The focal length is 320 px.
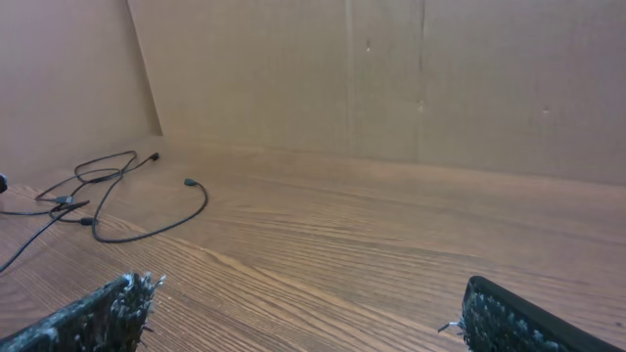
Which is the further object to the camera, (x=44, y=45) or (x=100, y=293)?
(x=44, y=45)

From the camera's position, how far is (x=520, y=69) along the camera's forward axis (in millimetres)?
489

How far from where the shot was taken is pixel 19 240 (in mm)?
521

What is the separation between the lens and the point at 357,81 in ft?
2.079

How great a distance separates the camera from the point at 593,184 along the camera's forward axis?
49.3cm

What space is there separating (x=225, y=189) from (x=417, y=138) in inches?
15.13

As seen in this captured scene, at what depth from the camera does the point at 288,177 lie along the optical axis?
63.7cm

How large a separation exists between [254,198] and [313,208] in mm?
121

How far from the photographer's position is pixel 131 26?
97.3 centimetres

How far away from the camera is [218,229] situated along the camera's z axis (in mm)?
487

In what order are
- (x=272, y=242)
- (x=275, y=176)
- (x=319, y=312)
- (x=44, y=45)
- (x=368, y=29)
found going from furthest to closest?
(x=44, y=45) > (x=275, y=176) > (x=368, y=29) > (x=272, y=242) > (x=319, y=312)

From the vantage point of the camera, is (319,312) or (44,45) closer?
(319,312)

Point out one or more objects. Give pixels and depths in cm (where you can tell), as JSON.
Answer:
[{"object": "cardboard wall", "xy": [441, 79], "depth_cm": 55.3}, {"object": "cables", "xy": [189, 183]}]

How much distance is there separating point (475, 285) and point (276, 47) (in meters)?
0.692

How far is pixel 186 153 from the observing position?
84.8 centimetres

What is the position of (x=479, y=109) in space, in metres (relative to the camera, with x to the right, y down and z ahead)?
(0.290, -0.112, 0.540)

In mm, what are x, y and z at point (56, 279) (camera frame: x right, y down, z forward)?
(-337, 139, 417)

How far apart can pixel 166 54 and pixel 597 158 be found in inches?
38.74
